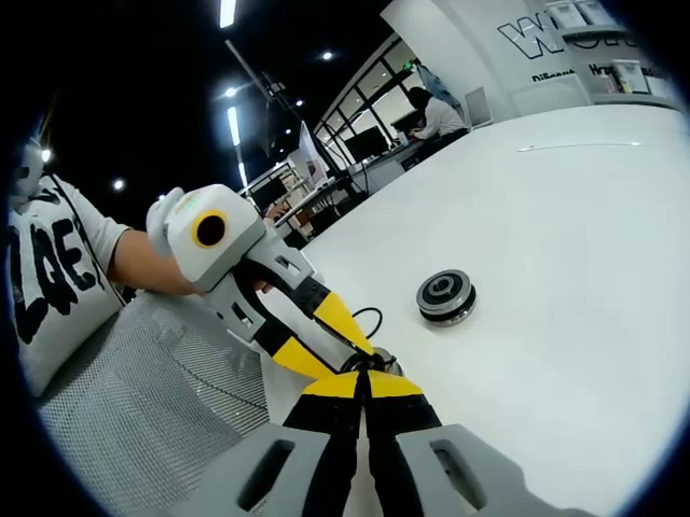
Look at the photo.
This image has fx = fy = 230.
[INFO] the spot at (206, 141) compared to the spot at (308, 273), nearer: The spot at (308, 273)
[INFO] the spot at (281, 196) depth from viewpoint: 347.2 centimeters
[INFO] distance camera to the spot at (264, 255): 17.2 centimeters
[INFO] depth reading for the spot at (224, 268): 16.1 centimeters
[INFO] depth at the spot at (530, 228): 16.5 centimeters
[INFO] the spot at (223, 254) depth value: 15.2 centimeters
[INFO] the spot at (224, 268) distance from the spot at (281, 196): 366.8 centimeters
